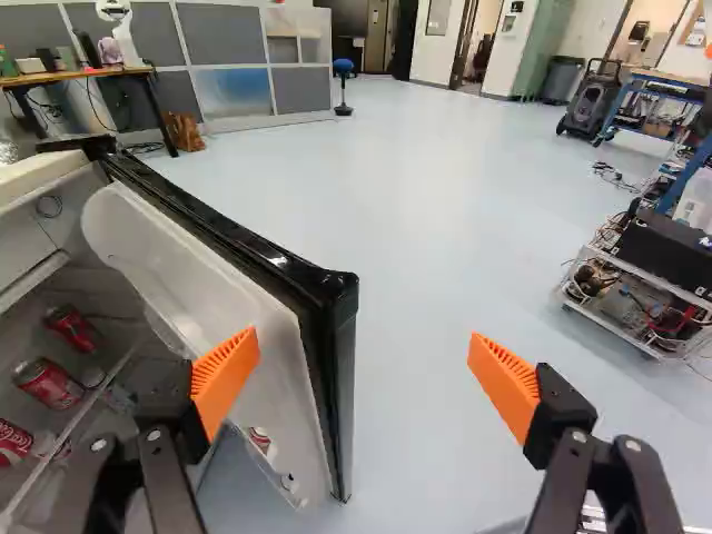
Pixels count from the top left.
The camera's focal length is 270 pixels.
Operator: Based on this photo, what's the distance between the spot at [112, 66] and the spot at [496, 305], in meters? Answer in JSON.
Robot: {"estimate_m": 3.48}
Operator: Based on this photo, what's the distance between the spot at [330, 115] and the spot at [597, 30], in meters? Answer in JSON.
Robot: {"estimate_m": 5.87}
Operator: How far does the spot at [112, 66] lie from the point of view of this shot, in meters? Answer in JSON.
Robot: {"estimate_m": 2.10}
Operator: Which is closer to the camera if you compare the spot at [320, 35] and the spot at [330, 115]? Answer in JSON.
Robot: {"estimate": "spot at [320, 35]"}
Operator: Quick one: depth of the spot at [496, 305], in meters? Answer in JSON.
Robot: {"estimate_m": 1.29}
